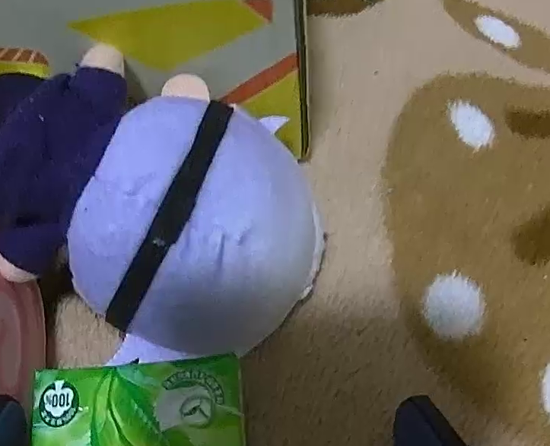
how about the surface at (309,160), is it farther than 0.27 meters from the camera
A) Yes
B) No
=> B) No
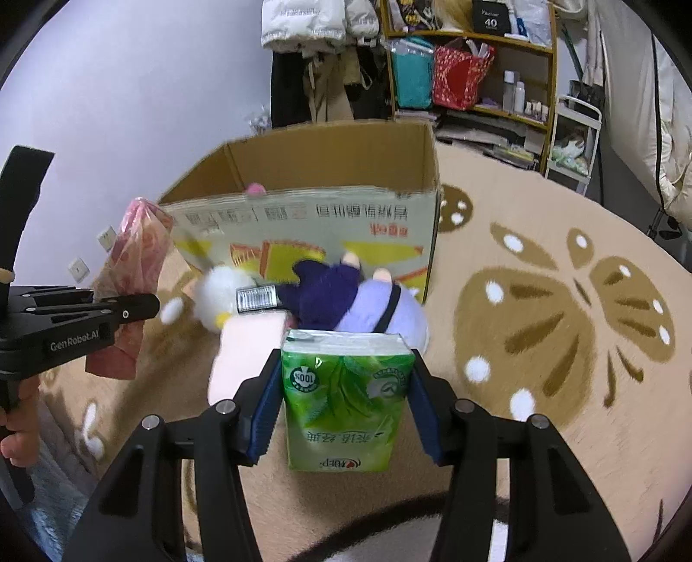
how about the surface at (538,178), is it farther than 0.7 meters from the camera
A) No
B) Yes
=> A) No
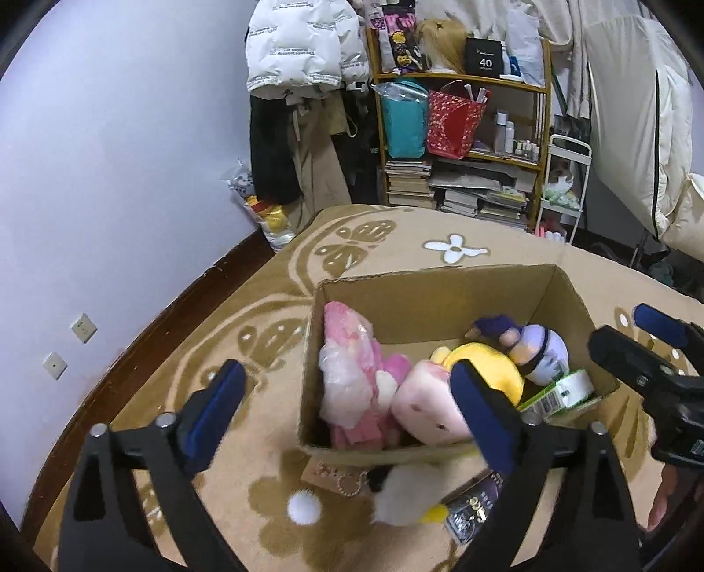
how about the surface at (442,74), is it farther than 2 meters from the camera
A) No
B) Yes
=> A) No
